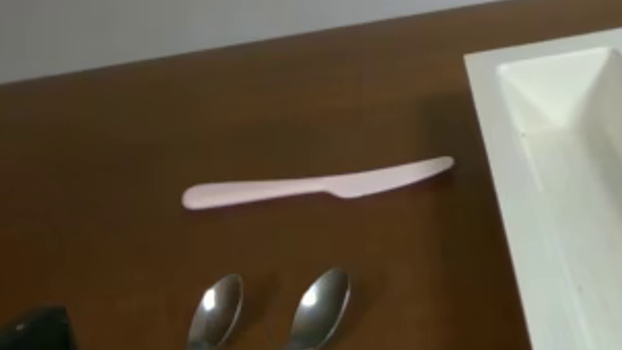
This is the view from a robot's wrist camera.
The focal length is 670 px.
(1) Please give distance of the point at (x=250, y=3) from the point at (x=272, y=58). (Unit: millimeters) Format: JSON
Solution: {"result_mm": 66}
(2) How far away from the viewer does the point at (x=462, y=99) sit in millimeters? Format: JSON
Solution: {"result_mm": 465}
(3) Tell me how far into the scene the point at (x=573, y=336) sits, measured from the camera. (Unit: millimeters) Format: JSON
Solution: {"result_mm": 234}
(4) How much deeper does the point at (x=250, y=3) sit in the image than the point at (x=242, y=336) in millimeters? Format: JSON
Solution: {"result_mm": 288}
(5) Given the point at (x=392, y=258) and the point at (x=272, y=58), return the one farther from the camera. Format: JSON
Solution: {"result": "point at (x=272, y=58)"}
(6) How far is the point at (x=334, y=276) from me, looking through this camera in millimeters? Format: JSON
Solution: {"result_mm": 328}
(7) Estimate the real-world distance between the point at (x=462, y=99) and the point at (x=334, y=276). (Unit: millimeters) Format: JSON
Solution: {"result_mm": 195}
